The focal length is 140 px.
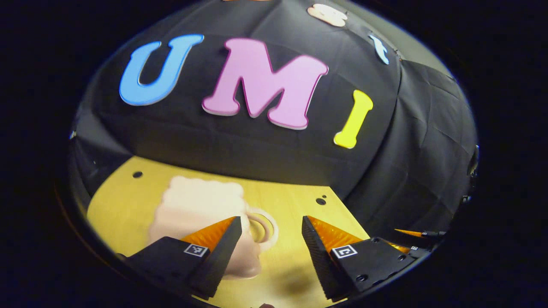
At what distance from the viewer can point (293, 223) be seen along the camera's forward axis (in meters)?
0.423

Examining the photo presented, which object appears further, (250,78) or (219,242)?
(250,78)

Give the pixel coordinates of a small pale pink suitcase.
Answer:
(195, 209)

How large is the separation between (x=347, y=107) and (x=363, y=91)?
0.126m

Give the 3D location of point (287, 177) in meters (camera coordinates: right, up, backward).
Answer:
(0.061, -0.103, -0.581)

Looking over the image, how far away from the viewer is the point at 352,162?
605mm

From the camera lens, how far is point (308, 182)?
0.625 meters

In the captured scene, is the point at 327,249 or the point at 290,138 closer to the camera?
the point at 327,249

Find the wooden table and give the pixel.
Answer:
(128, 201)

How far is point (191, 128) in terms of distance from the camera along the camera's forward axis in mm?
376

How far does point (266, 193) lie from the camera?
522 millimetres

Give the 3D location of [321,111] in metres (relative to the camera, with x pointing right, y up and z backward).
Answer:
(0.169, 0.176, -0.434)

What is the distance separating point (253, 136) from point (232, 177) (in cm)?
23.0

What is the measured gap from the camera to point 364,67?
0.351 metres

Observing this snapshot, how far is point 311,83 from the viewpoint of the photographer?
0.369m

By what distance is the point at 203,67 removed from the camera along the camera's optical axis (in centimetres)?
27.6

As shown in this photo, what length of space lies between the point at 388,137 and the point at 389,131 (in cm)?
4.1

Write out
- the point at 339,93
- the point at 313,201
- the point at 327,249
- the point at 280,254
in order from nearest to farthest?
the point at 327,249 < the point at 280,254 < the point at 339,93 < the point at 313,201

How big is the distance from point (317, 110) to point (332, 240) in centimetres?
44.0
